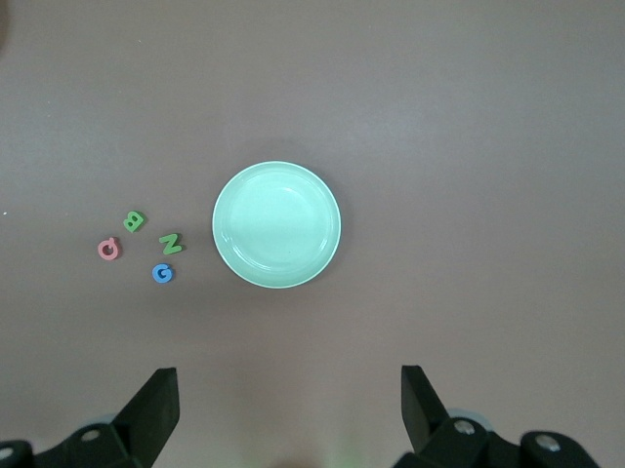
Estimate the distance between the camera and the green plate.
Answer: 60.2 centimetres.
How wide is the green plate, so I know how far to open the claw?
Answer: 19.6 centimetres.
